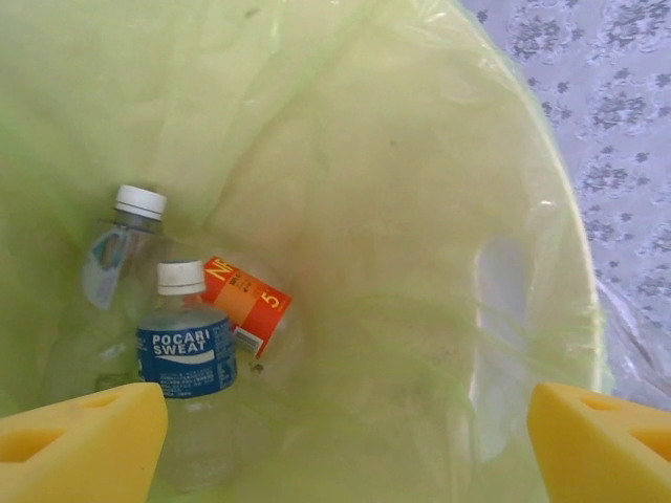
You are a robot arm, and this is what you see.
the bin at pixel column 419, row 157 z distance from camera (mm): 196
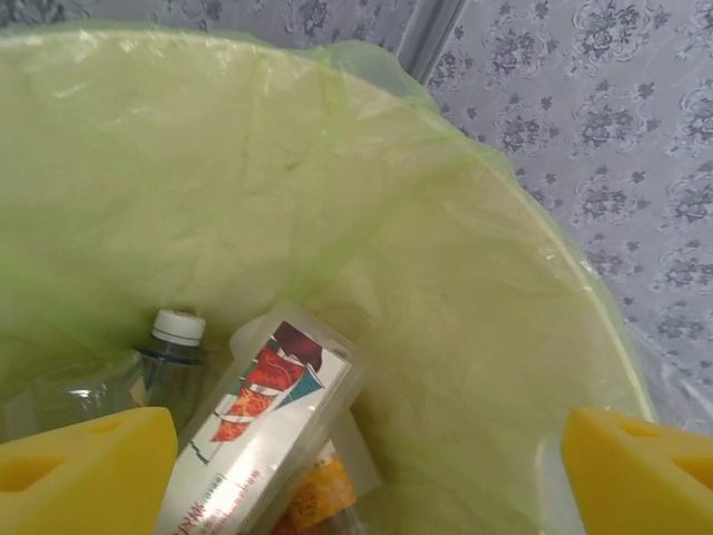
the red-labelled bottle at pixel column 321, row 502 z distance from camera (mm): 247
